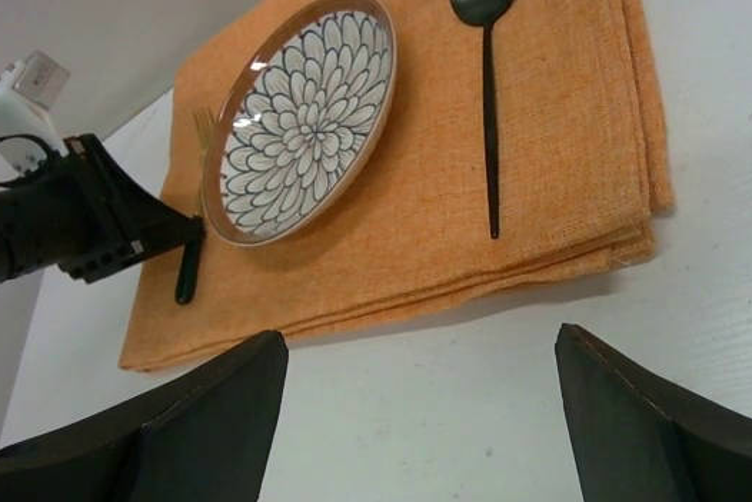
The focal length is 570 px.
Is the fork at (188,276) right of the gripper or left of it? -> Left, as far as I can tell.
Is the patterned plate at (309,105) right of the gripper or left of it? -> Left, as far as I can tell.
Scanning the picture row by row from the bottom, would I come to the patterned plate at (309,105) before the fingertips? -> No.
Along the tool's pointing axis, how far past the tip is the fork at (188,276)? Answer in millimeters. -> 219 mm in the pointing direction.
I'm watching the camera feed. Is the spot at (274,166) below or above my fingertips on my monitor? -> In the photo, the spot at (274,166) is above the fingertips.
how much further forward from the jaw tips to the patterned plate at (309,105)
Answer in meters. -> Something like 0.31 m.
